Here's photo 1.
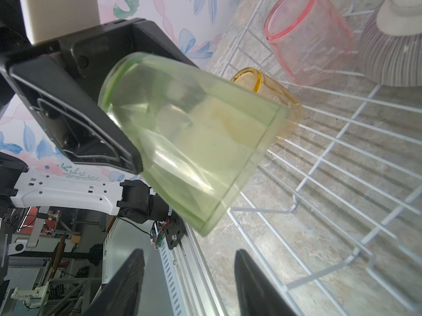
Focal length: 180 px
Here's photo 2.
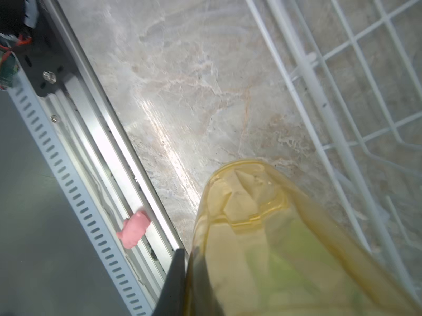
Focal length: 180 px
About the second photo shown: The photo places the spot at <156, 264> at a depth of 10in.
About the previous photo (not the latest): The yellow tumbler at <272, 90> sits 10in from the camera.
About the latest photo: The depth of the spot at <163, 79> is 8in.
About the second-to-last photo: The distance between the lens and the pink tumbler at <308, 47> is 9in.
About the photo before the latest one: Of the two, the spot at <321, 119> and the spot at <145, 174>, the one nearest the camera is the spot at <145, 174>.
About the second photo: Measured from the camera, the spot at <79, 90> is 9in away.
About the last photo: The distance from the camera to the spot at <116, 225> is 10in.
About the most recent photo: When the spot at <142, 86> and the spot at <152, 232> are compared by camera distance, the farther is the spot at <152, 232>.
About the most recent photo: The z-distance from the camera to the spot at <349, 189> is 8in.
